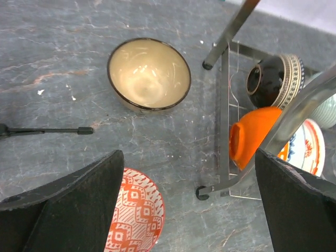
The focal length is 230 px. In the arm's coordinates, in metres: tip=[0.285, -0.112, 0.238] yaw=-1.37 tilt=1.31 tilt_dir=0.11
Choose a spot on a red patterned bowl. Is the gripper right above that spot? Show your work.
Red patterned bowl: pixel (135, 212)
Where the gripper would land: (143, 193)
Error right in the image ≈ -0.005 m
Error up in the image ≈ -0.025 m
Image right, in the arm's axes = (cos(yaw), sin(yaw)) = (cos(-1.37), sin(-1.37)) = (0.199, -0.980)
Image up, in the arm's axes = (-sin(yaw), cos(yaw)) = (0.980, 0.199)
Move = error right * image right + error up * image up = -0.005 * (0.199, -0.980) + (-0.025) * (0.980, 0.199) = (-0.025, 0.000) m
Goal = tip + move = (0.285, -0.112) + (-0.025, 0.000) = (0.260, -0.112) m
Length of the move = sqrt((-0.025)^2 + 0.000^2) = 0.025 m
Lined up (within 0.02 m)? 0.025 >= 0.02, so no
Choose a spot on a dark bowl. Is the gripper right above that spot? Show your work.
Dark bowl: pixel (272, 79)
Where the gripper would land: (143, 193)
Error right in the image ≈ 0.179 m
Error up in the image ≈ 0.172 m
Image right, in the arm's axes = (cos(yaw), sin(yaw)) = (cos(-1.37), sin(-1.37)) = (0.199, -0.980)
Image up, in the arm's axes = (-sin(yaw), cos(yaw)) = (0.980, 0.199)
Move = error right * image right + error up * image up = 0.179 * (0.199, -0.980) + 0.172 * (0.980, 0.199) = (0.204, -0.141) m
Goal = tip + move = (0.285, -0.112) + (0.204, -0.141) = (0.489, -0.253) m
Length of the move = sqrt(0.204^2 + (-0.141)^2) = 0.248 m
Lined up (within 0.02 m)? 0.248 >= 0.02, so no
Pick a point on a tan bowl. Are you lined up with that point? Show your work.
Tan bowl: pixel (149, 75)
Where the gripper would land: (143, 193)
Error right in the image ≈ -0.002 m
Error up in the image ≈ 0.204 m
Image right, in the arm's axes = (cos(yaw), sin(yaw)) = (cos(-1.37), sin(-1.37)) = (0.199, -0.980)
Image up, in the arm's axes = (-sin(yaw), cos(yaw)) = (0.980, 0.199)
Move = error right * image right + error up * image up = -0.002 * (0.199, -0.980) + 0.204 * (0.980, 0.199) = (0.200, 0.043) m
Goal = tip + move = (0.285, -0.112) + (0.200, 0.043) = (0.485, -0.069) m
Length of the move = sqrt(0.200^2 + 0.043^2) = 0.205 m
Lined up (within 0.02 m)? 0.205 >= 0.02, so no
